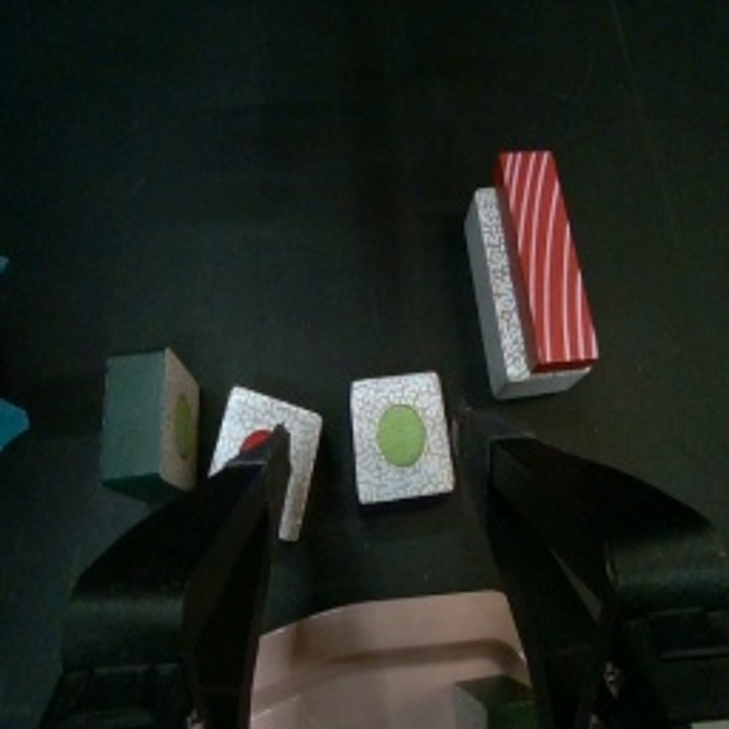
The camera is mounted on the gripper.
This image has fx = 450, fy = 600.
Range to pixel (46,459)? 179 mm
Range to pixel (81,192)? 209 mm
Range to pixel (337,479)? 182 mm
Range to pixel (536,98)? 235 mm
Range to pixel (605,351)? 196 mm
